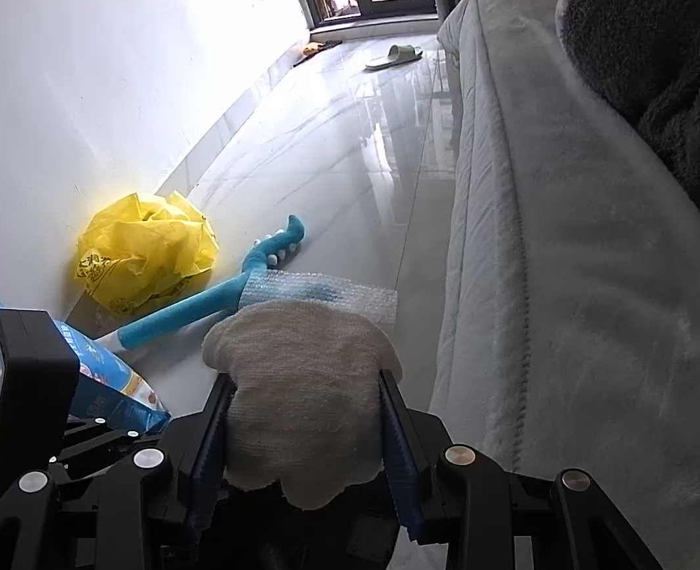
Is the camera closer to the surface at (116, 475) than to the surface at (511, 74)?
Answer:
yes
What distance is the surface at (232, 57) from the camera at? No need to be exact.
Answer:
approx. 130 centimeters
The surface at (379, 343) is how far from the camera? No need to be exact.
Answer:
approx. 12 centimeters
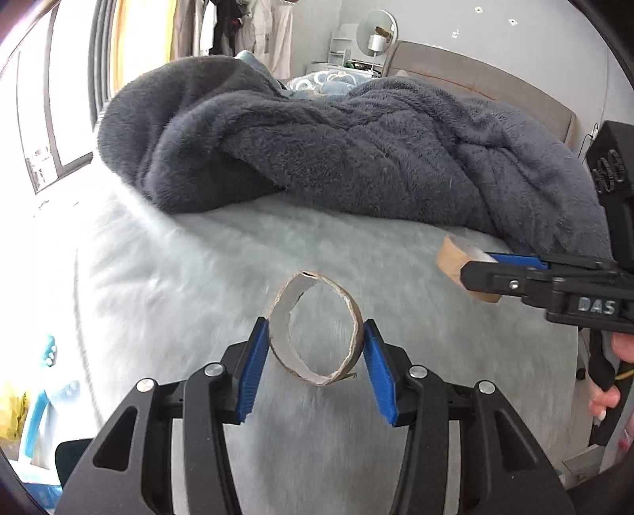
Is the camera closer to the surface at (124, 356) than to the surface at (140, 304)?
Answer:
yes
What distance is the surface at (253, 307) from the camera at? No need to be exact.
Answer:
approx. 15 centimeters
The surface at (403, 66) is how far from the camera? No need to be exact.
Answer:
approx. 136 centimeters
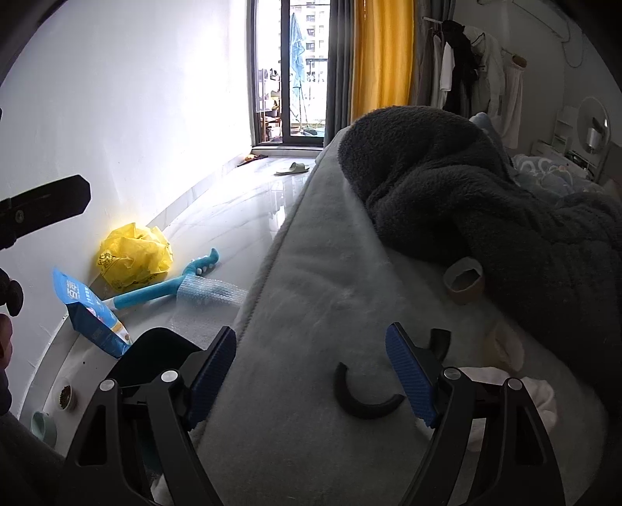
Is the camera closer to the surface at (141, 342) than to the surface at (224, 231)?
Answer:
yes
What distance is the surface at (139, 278) from the camera at? No need to be exact.
Answer:
approx. 77 centimeters
The surface at (237, 264) is how far from the camera? No need to be exact.
Answer:
approx. 92 centimeters
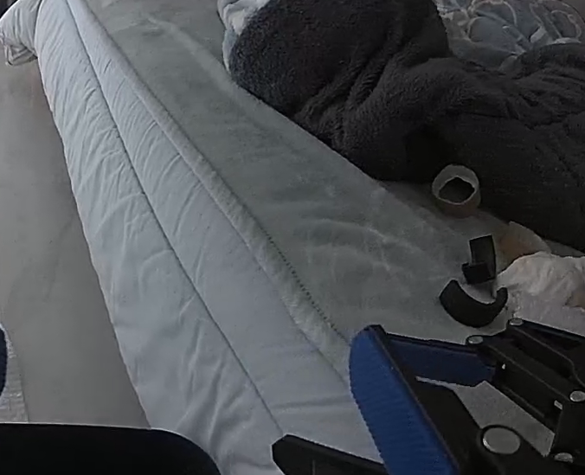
Is the camera closer to the surface at (5, 284) than to the surface at (414, 344)?
Answer:
no
What distance is the surface at (412, 425) from the camera at? No need to be exact.
Answer:
approx. 10 centimeters
The surface at (563, 225) is how far from the camera? No need to be exact.
Answer:
approx. 52 centimeters
